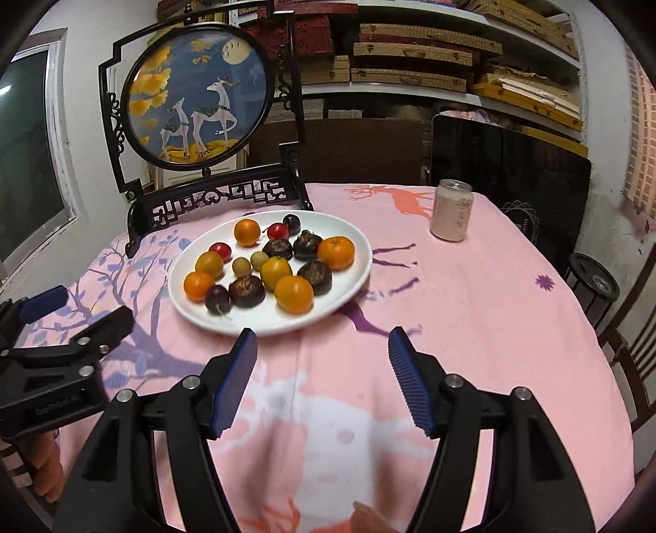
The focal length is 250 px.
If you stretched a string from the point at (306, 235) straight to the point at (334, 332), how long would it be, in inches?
Approximately 5.4 in.
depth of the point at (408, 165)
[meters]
The camera is 1.027 m from the point at (408, 165).
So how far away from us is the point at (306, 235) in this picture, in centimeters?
I'd estimate 32.5 cm.
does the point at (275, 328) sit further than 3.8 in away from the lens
yes
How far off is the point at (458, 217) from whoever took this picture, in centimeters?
Maybe 34.2 cm.
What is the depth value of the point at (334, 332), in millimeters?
243 mm or so.
